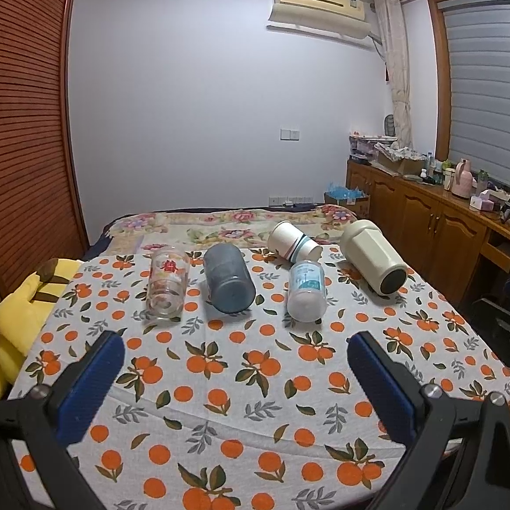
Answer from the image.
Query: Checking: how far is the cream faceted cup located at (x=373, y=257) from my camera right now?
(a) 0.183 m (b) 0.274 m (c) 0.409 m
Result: (c)
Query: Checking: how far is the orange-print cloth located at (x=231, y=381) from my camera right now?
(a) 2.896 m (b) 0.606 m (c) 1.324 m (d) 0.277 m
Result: (d)
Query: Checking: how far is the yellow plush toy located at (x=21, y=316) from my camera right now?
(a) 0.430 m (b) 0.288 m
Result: (a)
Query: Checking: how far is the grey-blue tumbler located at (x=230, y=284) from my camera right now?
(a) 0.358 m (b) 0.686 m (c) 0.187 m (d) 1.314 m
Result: (a)
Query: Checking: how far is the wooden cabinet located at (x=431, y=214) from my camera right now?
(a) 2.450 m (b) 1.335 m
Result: (b)
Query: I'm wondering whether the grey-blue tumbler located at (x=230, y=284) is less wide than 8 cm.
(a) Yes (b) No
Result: (a)
